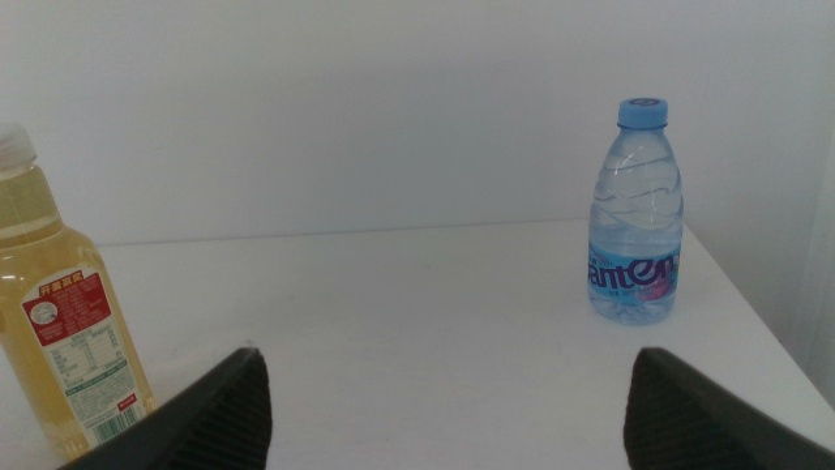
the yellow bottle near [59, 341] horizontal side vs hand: left
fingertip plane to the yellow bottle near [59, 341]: 6.7in
